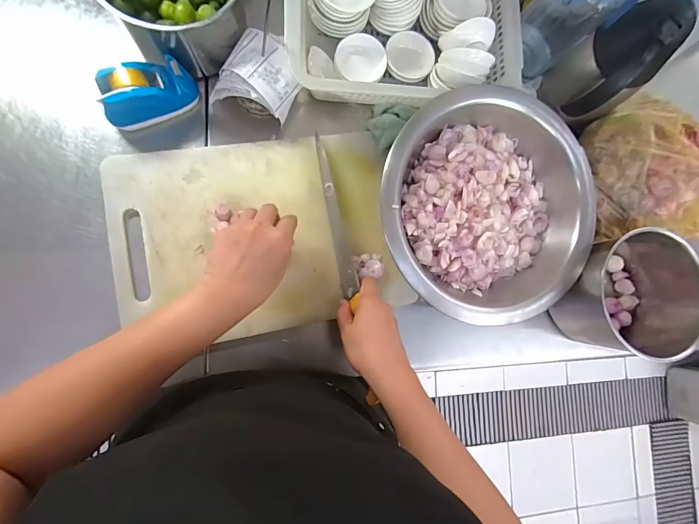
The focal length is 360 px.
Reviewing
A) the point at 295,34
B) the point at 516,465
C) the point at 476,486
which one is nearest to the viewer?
the point at 476,486

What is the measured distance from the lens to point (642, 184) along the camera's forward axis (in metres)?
0.528

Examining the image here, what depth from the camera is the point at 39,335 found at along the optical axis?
46.2 cm

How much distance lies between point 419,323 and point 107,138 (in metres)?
0.500

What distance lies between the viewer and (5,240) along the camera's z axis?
18.21 inches

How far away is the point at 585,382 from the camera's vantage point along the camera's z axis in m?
1.538

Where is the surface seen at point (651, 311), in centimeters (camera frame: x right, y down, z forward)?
(47.4, 7.8, 56.8)

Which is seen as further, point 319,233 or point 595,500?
point 595,500

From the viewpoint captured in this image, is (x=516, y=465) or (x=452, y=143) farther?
(x=516, y=465)

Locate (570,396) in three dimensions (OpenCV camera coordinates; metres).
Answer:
(0.937, 0.571, 1.537)

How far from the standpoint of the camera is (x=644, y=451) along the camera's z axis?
61.63 inches

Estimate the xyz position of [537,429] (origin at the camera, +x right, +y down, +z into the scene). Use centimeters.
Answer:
(77.7, 69.0, 149.6)

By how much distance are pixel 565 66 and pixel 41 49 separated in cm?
72.1

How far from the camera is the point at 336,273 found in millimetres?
509

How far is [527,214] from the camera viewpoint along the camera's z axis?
1.706 ft

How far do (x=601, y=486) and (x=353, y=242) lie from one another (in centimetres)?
174.1

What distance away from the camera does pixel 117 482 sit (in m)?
0.178

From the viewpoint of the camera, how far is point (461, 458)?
1.198 feet

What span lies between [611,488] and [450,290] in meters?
1.664

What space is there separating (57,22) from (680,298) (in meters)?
0.995

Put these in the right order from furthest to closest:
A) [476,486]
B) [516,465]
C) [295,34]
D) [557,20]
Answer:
1. [516,465]
2. [557,20]
3. [295,34]
4. [476,486]

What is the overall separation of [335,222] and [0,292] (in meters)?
0.436

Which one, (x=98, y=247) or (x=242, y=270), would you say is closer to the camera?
(x=242, y=270)
